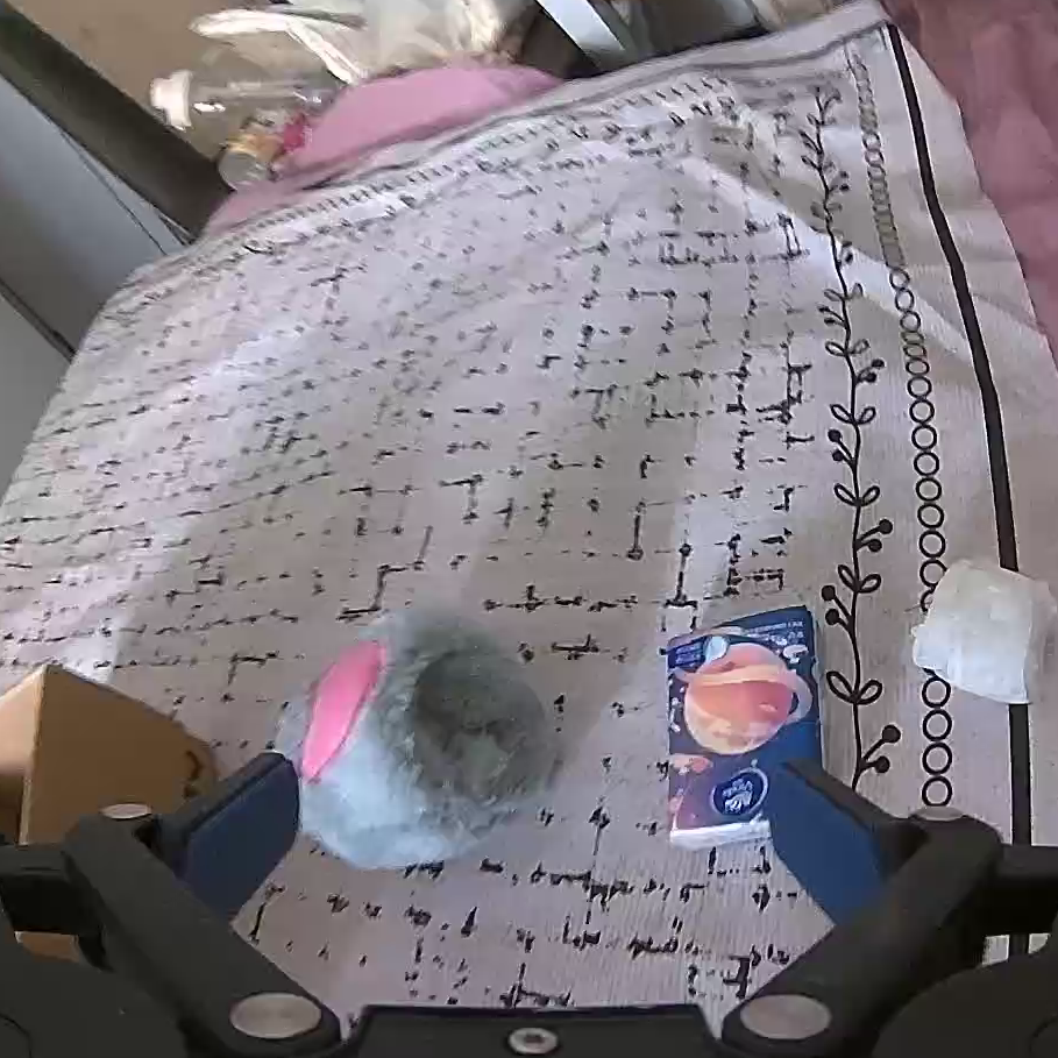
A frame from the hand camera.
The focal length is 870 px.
**If the plush toy were pushed sideways until it fit snugly against the small planet-print packet at [743, 680], which way would it travel in the photo, right or left?**
right

**With image x growing to the right, if the target is the plush toy and the gripper is at the small planet-print packet at [743, 680], is the error (target x minus gripper x) negative or positive?**
negative

